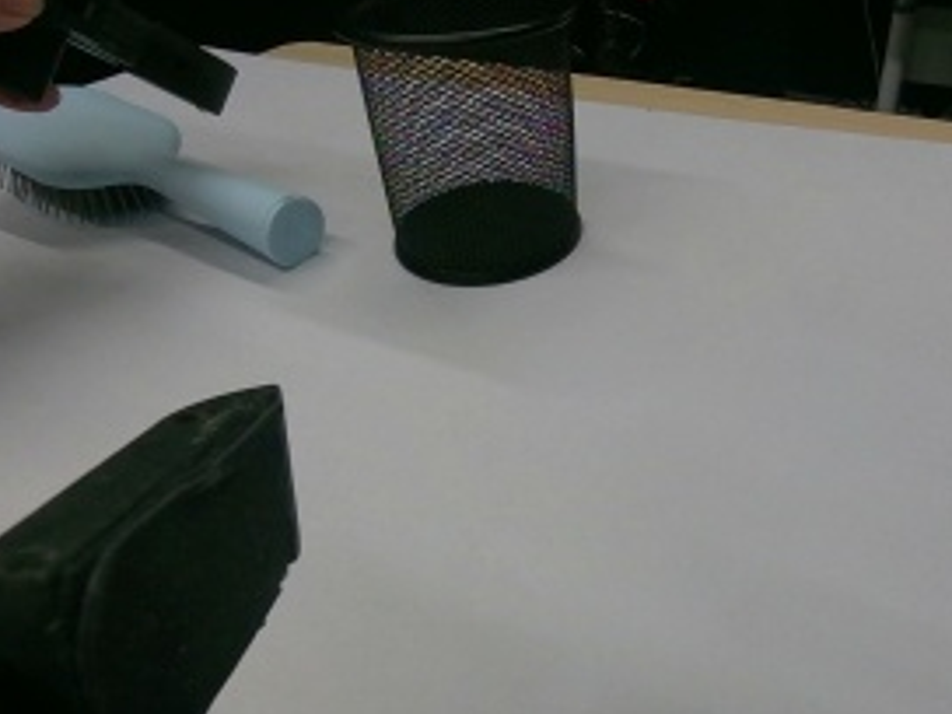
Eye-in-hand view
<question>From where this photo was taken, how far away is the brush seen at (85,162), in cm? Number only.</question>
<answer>35.0</answer>
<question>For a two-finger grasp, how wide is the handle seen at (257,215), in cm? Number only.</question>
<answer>2.4</answer>
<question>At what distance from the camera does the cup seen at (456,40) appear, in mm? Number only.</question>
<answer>249</answer>
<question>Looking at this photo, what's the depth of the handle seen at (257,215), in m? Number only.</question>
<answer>0.316</answer>
